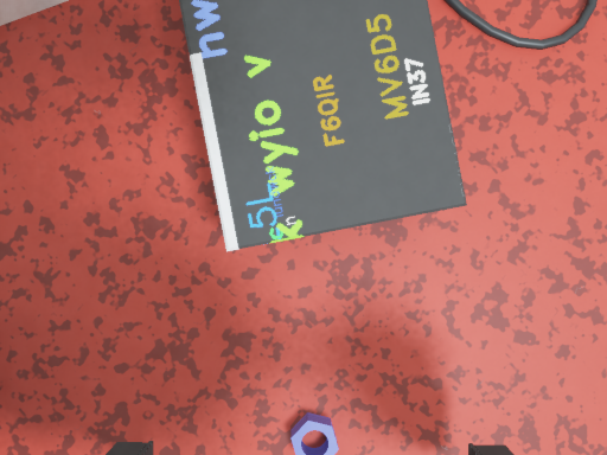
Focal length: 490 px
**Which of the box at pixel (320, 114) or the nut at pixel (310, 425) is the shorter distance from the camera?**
The box

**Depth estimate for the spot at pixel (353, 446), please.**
19.2 cm

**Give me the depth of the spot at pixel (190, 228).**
19.2 cm

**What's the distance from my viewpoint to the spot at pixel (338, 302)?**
19.2 cm

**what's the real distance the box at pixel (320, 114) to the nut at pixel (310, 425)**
11.5 cm

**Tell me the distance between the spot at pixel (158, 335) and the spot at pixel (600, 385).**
17.6 cm

